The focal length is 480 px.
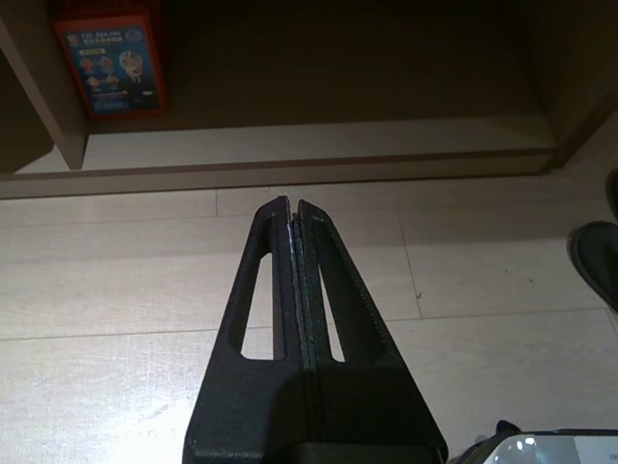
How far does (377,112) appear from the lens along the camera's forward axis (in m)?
0.853

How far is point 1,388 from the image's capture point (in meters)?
0.643

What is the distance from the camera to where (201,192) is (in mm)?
834

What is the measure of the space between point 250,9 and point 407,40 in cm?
30.9

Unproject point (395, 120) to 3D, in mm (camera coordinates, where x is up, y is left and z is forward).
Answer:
(191, -145, 848)

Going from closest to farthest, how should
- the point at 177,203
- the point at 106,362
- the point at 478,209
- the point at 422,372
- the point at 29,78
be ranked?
the point at 29,78 → the point at 106,362 → the point at 422,372 → the point at 177,203 → the point at 478,209

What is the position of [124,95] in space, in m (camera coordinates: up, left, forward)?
(0.224, 0.304, 0.761)

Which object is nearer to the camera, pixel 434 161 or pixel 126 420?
pixel 126 420

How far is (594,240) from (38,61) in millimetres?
885

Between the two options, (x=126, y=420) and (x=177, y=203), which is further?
(x=177, y=203)

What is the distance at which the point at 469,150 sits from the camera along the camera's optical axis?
32.76 inches

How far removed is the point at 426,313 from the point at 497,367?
0.405 ft

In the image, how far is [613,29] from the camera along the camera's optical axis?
72.7 centimetres

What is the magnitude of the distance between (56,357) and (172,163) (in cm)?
34.8

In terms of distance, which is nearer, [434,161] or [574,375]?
[574,375]

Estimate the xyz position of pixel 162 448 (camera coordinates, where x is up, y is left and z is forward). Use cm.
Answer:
(-29.7, 20.1, 63.2)

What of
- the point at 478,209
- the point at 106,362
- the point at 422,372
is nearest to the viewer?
the point at 106,362

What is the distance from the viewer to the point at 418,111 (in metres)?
0.862

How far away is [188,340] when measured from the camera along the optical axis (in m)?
0.710

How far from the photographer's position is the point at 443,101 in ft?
2.870

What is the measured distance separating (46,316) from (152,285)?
0.170m

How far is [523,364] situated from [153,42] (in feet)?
2.392

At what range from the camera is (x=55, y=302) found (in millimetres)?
714
